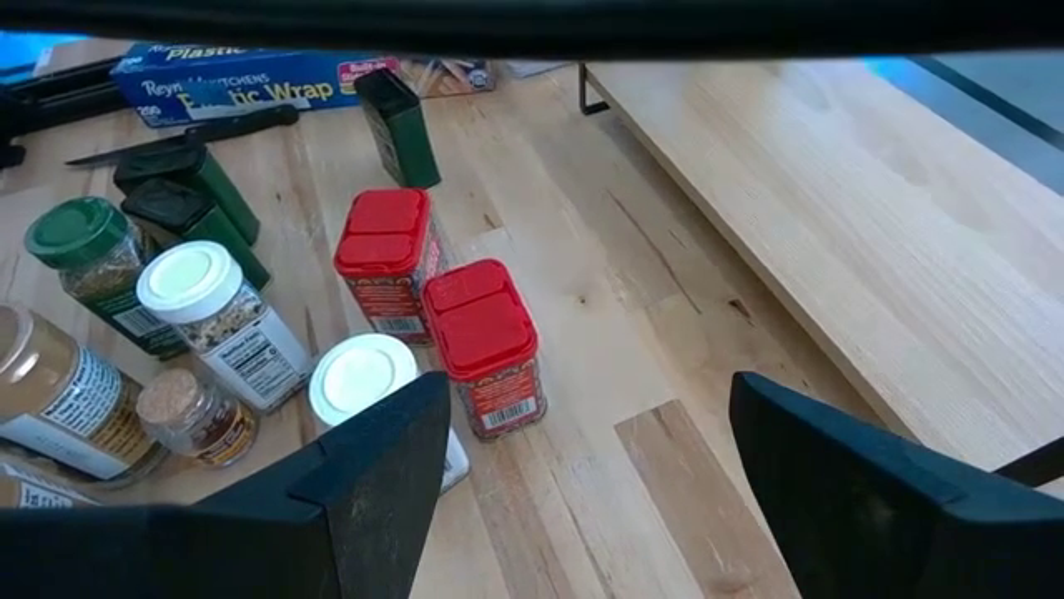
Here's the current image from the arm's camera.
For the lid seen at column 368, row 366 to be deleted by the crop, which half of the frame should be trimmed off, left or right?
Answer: left
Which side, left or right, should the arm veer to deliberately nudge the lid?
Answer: left
